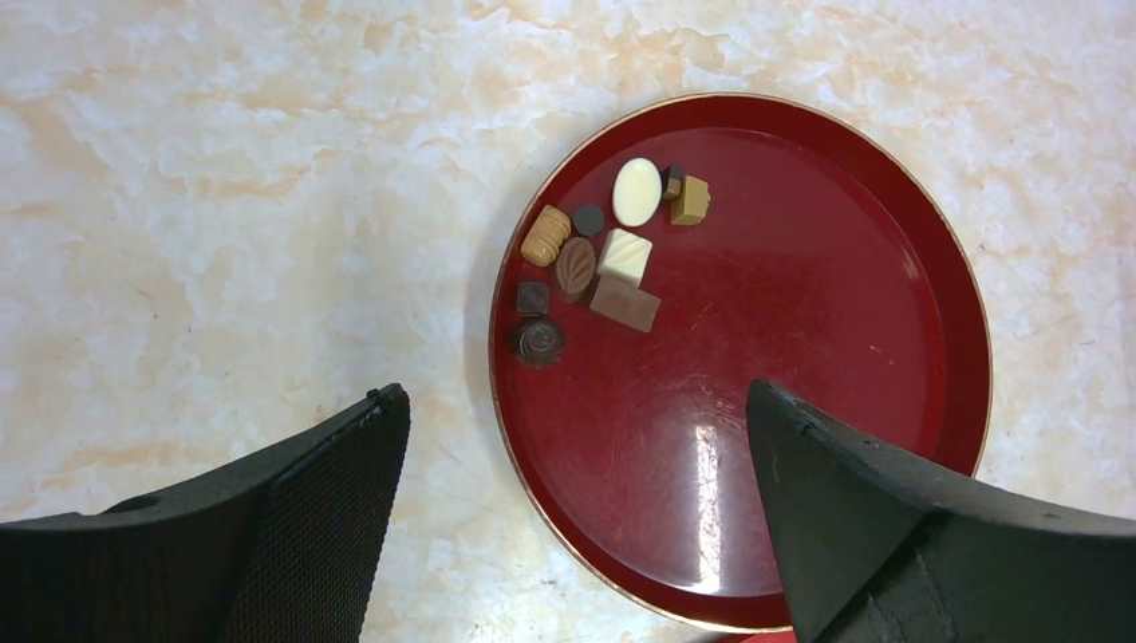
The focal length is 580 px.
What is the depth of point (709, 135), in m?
0.360
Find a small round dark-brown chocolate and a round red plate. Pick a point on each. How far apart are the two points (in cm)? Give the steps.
Small round dark-brown chocolate: pixel (537, 338), depth ≈ 30.9 cm
Round red plate: pixel (815, 288), depth ≈ 36.1 cm
Gap across the image ≈ 17.2 cm
Depth gap = 36.1 - 30.9 = 5.2 cm
Straight-line distance = √(gap across the image² + depth gap²) = √(17.2² + 5.2²) = 18.0 cm
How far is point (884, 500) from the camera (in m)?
0.082
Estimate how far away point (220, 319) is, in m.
0.301
